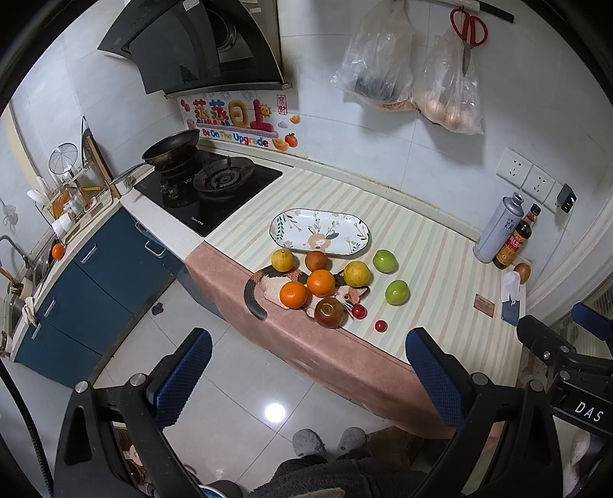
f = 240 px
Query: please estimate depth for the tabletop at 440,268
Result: 59.2 cm.
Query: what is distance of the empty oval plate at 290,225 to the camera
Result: 69.0 cm.
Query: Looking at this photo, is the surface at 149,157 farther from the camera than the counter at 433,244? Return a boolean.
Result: True
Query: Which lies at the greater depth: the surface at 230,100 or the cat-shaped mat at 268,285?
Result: The surface at 230,100.
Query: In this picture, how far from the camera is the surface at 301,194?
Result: 79.1 cm.
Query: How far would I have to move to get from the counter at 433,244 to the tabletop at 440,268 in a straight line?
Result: 8.6 cm.
